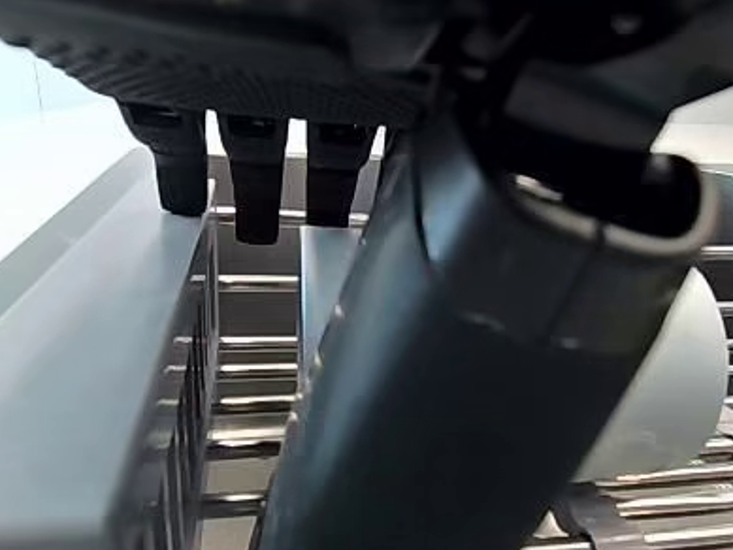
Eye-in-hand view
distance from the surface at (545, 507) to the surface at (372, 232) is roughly 4.0 centimeters
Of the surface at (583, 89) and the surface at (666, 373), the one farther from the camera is the surface at (666, 373).
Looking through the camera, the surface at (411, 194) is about 6.4 centimeters away.
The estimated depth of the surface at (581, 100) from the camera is 6.1 centimeters.
